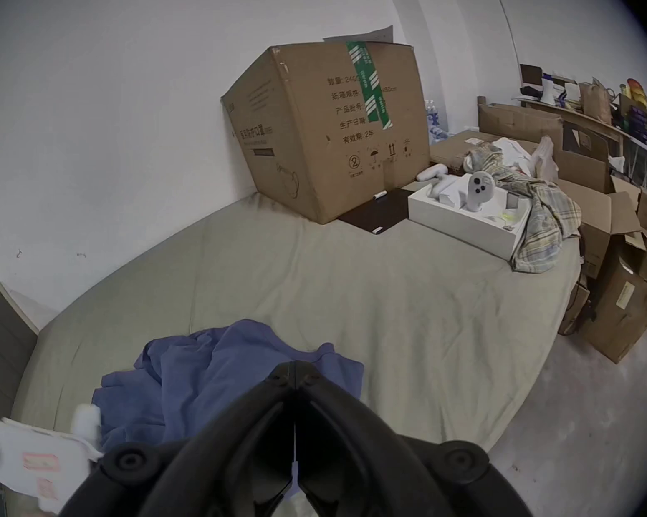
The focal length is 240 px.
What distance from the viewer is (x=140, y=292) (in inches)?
23.75

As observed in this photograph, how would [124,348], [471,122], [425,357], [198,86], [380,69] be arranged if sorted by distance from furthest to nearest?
[471,122] > [198,86] > [380,69] > [124,348] > [425,357]

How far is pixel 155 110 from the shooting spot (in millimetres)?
705

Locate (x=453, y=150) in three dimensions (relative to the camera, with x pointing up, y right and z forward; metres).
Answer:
(0.454, 0.558, 0.853)

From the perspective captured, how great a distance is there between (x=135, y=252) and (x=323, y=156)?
37.33 inches

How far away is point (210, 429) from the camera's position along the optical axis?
0.175 feet

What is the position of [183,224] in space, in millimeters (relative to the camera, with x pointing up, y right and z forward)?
(167, -650, 977)

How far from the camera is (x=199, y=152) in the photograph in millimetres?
899

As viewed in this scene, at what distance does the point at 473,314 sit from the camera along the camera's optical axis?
33.2 cm

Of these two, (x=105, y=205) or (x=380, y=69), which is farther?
(x=105, y=205)

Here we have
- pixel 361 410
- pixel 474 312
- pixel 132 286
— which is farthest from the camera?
pixel 132 286

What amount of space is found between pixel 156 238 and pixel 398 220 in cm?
101.8

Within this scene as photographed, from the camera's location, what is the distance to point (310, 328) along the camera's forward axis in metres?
0.386

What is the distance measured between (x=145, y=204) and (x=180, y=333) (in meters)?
0.758

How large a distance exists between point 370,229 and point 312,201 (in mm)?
181

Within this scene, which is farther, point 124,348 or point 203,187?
point 203,187

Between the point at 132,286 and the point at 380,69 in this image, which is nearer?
the point at 380,69

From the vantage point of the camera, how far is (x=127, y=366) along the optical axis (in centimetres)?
36.2

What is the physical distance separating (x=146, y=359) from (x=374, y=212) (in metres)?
0.675

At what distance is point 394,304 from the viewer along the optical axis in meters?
0.391

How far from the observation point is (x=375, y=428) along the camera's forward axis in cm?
5.9

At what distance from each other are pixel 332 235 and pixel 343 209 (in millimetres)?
125

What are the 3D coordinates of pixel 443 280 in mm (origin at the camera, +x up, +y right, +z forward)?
(-39, 222, 406)
